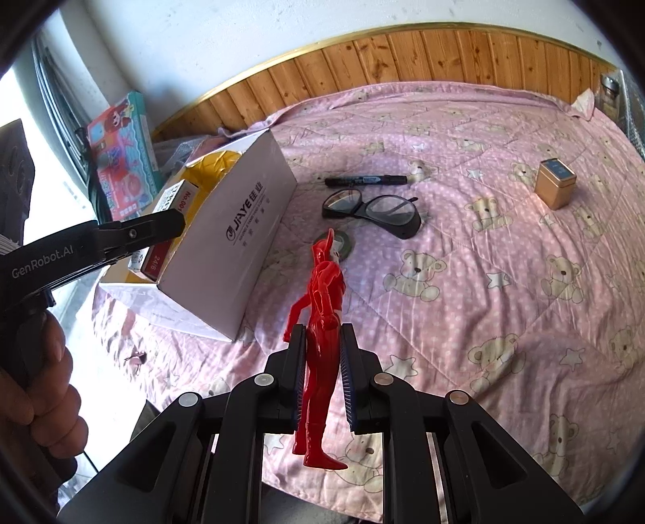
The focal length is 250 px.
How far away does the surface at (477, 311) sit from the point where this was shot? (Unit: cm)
19.4 centimeters or so.
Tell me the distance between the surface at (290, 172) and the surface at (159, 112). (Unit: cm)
Close to 88.9 centimeters.
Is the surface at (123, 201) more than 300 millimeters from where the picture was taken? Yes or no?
Yes
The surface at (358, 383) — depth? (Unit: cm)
The surface at (358, 383) sits about 7.7 centimeters away.
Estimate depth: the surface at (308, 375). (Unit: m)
0.111 meters or so.
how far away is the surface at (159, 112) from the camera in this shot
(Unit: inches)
It's roughly 29.7 inches from the lens.
